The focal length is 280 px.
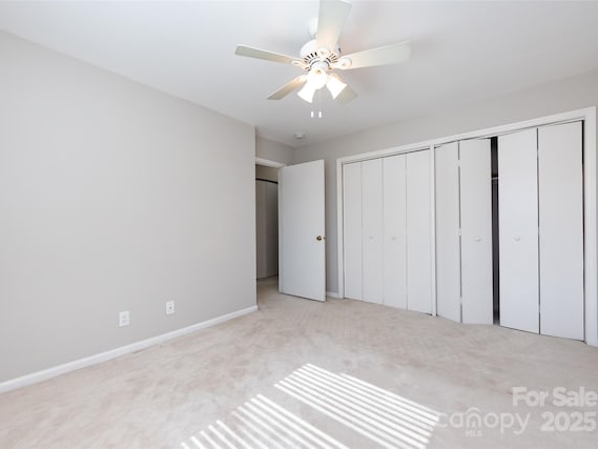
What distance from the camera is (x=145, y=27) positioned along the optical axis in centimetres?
176

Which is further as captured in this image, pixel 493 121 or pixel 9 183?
pixel 493 121

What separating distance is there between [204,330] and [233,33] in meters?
2.62

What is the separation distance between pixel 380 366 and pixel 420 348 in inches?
21.2

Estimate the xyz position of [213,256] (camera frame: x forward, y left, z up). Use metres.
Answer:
(3.01, 0.95, -0.35)

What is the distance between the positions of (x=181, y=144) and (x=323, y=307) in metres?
2.56

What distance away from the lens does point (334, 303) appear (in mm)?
3818

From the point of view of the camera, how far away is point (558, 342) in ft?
8.56

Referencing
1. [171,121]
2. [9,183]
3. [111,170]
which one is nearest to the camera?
[9,183]

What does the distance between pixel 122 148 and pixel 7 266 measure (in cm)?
114

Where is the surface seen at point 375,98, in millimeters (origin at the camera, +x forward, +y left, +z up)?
(2871, -771, 1282)

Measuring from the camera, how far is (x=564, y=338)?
2.69m

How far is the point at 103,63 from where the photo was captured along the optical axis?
2.11 metres

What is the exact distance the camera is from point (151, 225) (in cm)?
247

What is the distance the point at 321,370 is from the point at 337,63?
2.13 m

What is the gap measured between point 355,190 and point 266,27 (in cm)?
252

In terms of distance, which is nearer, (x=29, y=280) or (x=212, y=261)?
(x=29, y=280)

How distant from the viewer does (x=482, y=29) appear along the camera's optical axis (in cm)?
192

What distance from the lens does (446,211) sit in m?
3.26

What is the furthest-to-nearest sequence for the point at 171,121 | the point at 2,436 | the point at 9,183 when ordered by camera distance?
the point at 171,121
the point at 9,183
the point at 2,436

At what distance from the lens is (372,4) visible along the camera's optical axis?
5.40ft

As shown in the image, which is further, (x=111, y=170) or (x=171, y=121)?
(x=171, y=121)

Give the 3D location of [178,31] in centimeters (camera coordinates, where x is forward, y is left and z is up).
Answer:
(180, 81, 128)
